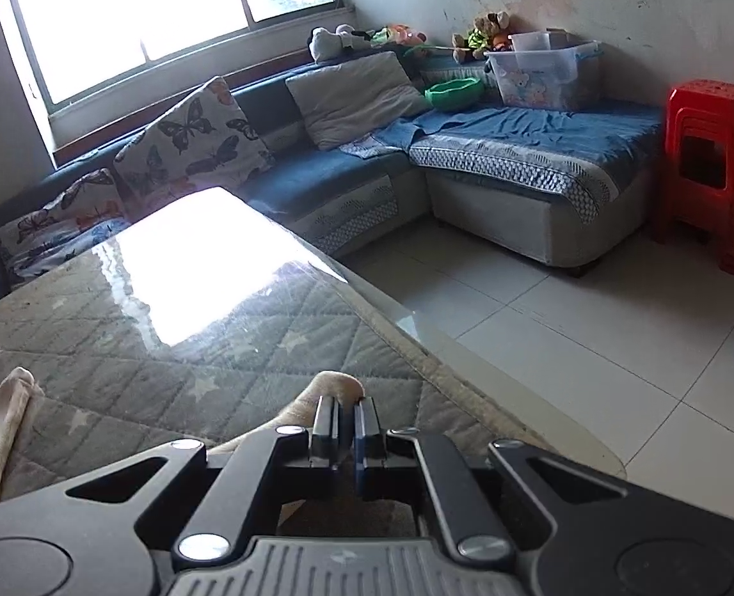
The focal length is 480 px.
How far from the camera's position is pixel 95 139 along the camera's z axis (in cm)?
212.1

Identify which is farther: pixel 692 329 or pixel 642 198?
pixel 642 198

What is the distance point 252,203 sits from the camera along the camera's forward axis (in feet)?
5.555

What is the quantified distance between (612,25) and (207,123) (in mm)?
1744

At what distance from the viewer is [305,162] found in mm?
1943

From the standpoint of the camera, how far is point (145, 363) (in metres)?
0.322

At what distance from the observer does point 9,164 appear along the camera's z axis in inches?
65.82

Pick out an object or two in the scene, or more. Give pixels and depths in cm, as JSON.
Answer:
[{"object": "red stool", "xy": [718, 164], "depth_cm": 115.0}, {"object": "blue corner sofa", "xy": [504, 157], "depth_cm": 140.7}]

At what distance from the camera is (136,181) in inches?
72.17

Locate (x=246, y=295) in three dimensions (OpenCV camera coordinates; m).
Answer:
(-0.096, -0.002, 0.370)

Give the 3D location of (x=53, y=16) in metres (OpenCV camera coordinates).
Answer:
(-1.857, -1.692, 2.010)

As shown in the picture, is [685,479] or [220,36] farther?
[220,36]

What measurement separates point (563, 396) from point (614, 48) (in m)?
1.390

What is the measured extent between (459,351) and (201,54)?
9.410 feet

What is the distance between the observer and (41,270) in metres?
1.512

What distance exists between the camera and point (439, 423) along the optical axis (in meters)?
0.219

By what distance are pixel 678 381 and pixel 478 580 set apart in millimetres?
1200

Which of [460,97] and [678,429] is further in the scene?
[460,97]
